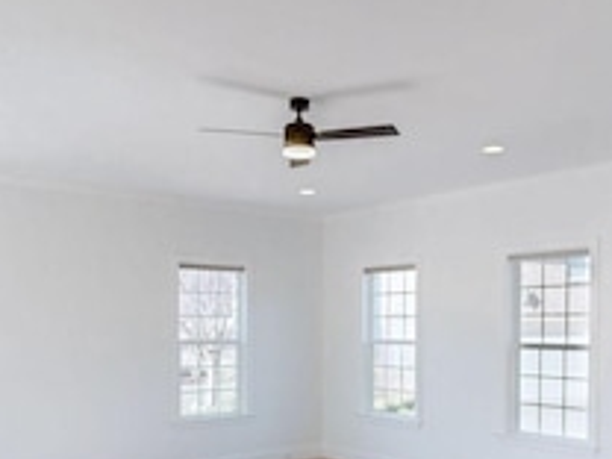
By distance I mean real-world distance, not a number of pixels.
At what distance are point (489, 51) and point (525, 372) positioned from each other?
368 cm

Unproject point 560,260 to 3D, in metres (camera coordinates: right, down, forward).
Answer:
(2.13, 0.28, 6.37)

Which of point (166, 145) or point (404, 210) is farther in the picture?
point (404, 210)

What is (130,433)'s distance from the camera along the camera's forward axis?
7045 mm

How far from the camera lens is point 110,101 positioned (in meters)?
4.43

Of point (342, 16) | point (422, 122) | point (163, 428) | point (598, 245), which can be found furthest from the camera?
point (163, 428)

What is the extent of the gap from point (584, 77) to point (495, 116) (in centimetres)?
76

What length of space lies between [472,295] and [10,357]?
4040 millimetres

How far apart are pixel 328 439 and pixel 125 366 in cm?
249

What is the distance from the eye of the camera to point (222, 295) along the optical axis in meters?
8.00

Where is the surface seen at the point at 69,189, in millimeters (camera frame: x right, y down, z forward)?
(-2072, -312, 6924)

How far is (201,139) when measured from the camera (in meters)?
5.24

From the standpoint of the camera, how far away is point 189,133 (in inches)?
201

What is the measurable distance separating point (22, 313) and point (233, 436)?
246cm

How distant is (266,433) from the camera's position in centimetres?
794

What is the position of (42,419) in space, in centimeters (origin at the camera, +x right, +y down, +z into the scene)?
(-227, 166, 657)

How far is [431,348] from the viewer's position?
23.7 ft

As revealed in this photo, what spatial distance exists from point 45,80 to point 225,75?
94cm

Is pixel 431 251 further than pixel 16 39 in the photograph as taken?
Yes

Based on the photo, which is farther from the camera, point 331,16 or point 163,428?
point 163,428

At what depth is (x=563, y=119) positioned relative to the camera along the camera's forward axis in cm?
473

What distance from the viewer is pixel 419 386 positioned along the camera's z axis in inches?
287

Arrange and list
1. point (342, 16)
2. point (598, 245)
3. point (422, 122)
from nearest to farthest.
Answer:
point (342, 16), point (422, 122), point (598, 245)
